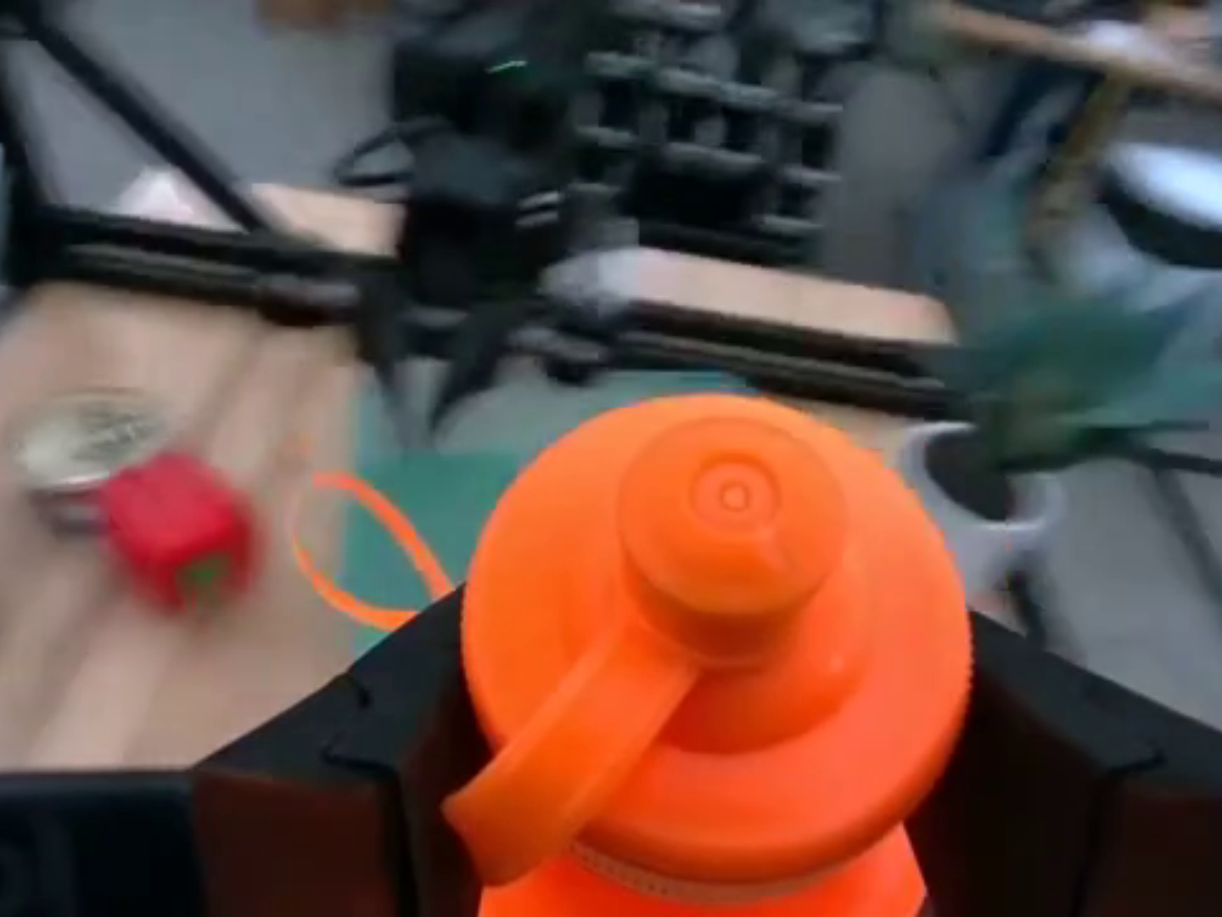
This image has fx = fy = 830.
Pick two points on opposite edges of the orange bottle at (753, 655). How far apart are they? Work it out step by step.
Physical span ~ 4.6 cm
Edges: (464, 655), (968, 655)
Span in the image = 968 - 464 = 504 px
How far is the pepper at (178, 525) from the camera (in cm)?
43.9
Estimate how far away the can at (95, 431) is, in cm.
48.2
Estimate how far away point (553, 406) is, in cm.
57.4
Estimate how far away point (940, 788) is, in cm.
8.0
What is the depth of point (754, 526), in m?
0.067
